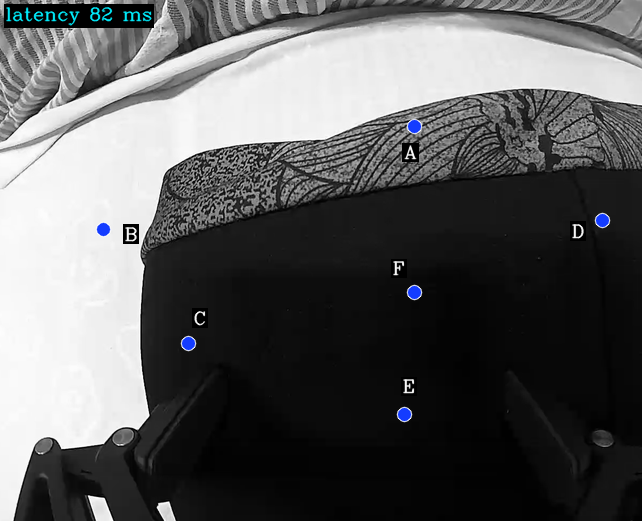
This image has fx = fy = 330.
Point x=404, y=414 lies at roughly 10 centimetres from the camera.
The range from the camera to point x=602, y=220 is 10 centimetres.
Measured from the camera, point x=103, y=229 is 19 centimetres away.
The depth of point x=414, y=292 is 11 centimetres.
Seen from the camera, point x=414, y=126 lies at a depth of 13 centimetres.
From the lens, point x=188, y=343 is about 12 centimetres away.
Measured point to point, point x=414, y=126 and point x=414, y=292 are 7 centimetres apart.
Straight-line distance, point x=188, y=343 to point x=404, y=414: 8 centimetres.
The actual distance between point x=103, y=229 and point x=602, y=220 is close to 28 centimetres.
